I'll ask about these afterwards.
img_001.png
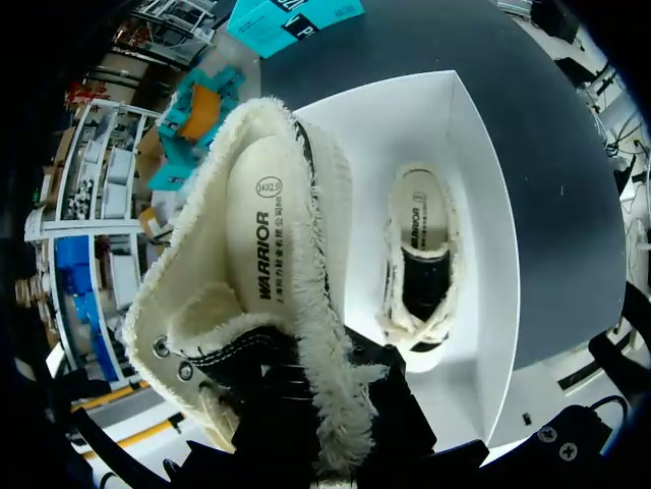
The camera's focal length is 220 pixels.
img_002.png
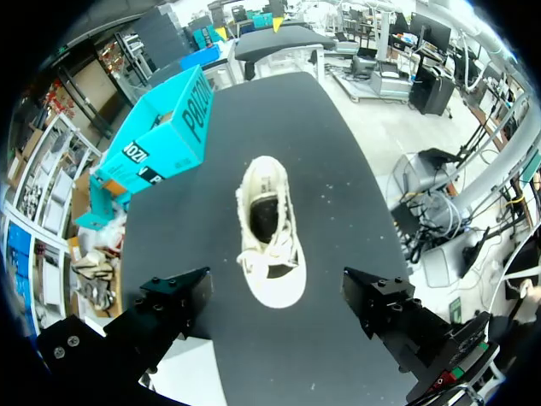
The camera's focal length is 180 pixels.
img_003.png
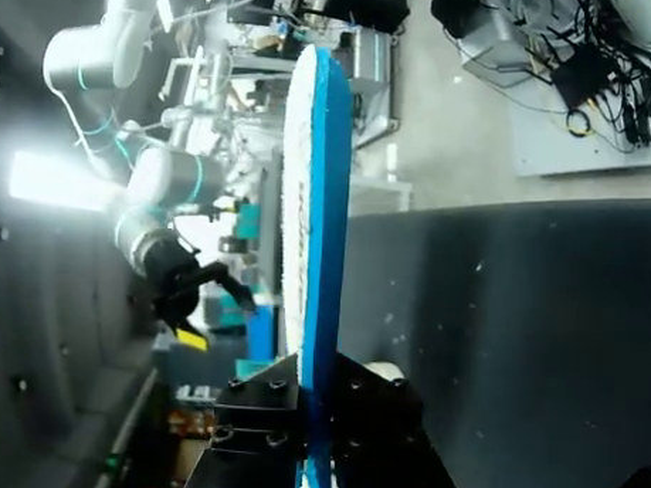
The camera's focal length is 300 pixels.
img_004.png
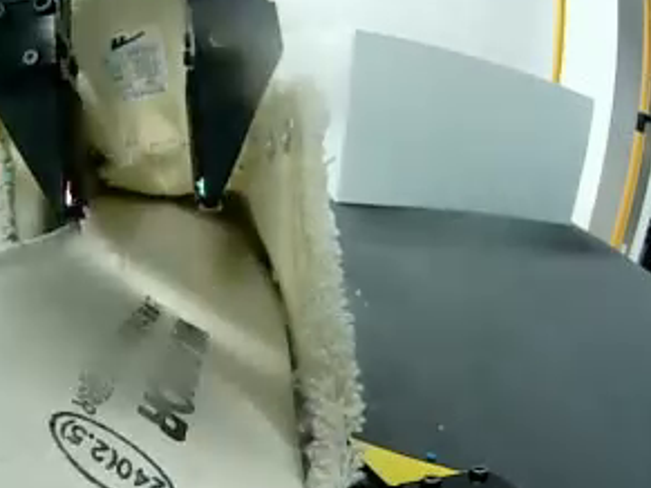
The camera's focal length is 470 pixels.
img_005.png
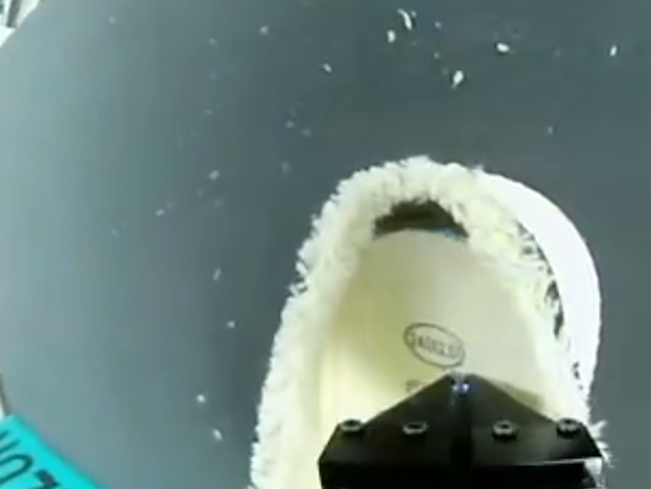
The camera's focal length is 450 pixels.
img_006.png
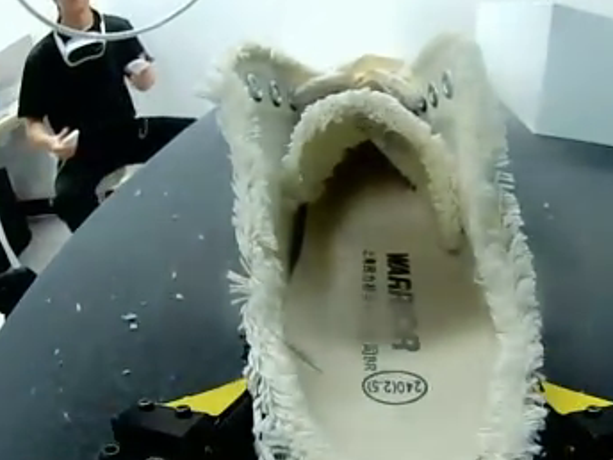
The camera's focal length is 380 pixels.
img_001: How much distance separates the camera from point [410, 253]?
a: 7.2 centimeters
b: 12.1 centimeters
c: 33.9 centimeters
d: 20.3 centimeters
d: 20.3 centimeters
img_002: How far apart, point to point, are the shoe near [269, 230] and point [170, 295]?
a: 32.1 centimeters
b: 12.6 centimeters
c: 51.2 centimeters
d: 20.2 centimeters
d: 20.2 centimeters
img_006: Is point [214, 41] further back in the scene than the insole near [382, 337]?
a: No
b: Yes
b: Yes
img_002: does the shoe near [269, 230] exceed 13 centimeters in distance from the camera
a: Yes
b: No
a: Yes
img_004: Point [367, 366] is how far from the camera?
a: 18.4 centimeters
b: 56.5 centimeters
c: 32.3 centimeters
a: 18.4 centimeters
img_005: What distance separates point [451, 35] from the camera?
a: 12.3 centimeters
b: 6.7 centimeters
a: 12.3 centimeters
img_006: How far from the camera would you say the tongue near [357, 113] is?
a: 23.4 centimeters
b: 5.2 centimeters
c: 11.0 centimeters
c: 11.0 centimeters
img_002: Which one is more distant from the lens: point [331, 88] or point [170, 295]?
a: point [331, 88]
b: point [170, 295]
a: point [331, 88]
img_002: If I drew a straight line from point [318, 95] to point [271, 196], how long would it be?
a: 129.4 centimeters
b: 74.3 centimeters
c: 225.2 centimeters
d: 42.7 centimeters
d: 42.7 centimeters
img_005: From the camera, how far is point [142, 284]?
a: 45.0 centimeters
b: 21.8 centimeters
b: 21.8 centimeters
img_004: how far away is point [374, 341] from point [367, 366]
1.9 centimeters
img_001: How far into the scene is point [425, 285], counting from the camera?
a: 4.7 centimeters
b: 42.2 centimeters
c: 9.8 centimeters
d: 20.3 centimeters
d: 20.3 centimeters
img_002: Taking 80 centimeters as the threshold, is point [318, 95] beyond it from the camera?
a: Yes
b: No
b: No
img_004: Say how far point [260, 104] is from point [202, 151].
1.7 centimeters
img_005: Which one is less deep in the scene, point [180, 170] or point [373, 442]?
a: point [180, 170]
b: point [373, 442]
b: point [373, 442]
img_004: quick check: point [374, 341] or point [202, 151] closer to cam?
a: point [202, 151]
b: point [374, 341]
a: point [202, 151]
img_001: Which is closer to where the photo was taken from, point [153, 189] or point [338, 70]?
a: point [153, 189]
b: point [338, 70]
b: point [338, 70]
